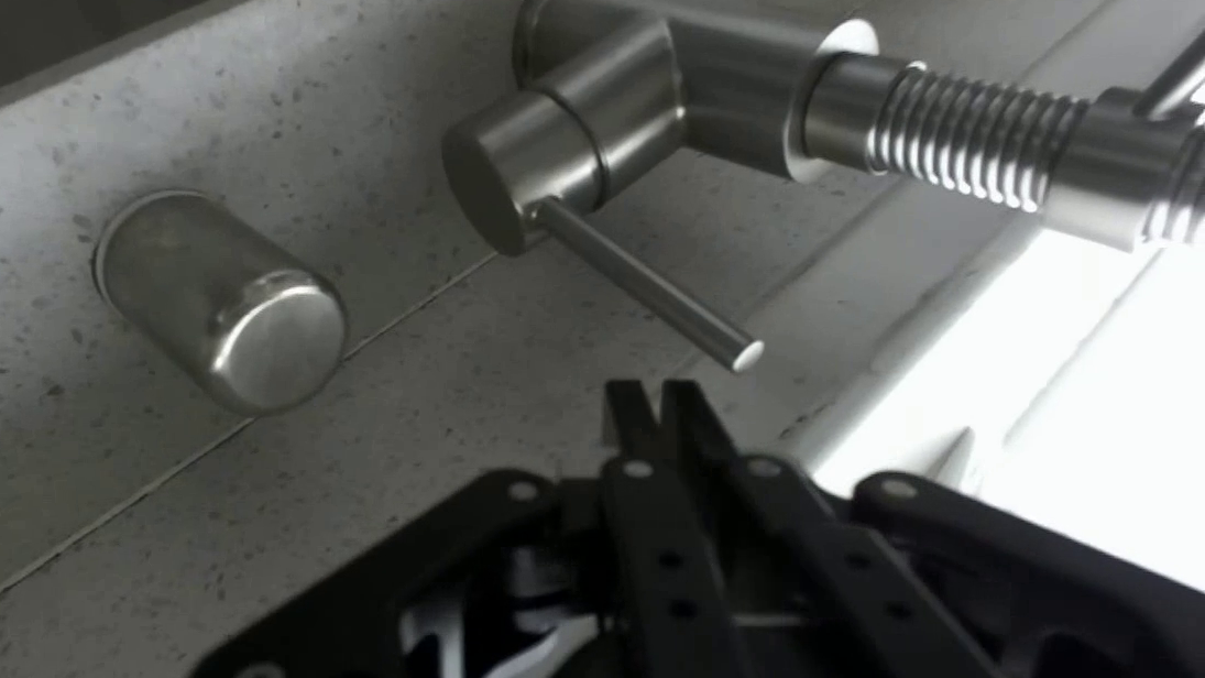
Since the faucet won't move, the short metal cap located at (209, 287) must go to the right in the image to meet it.
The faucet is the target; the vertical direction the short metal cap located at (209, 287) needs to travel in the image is up.
